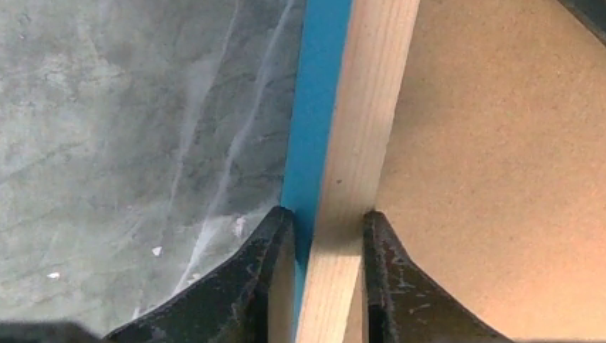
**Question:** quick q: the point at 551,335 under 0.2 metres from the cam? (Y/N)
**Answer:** N

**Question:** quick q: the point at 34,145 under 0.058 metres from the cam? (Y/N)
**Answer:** N

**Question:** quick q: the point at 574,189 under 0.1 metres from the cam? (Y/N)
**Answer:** N

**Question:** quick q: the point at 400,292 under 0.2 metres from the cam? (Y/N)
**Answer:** Y

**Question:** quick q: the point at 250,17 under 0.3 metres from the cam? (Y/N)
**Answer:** Y

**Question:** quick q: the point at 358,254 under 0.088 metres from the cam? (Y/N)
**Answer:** N

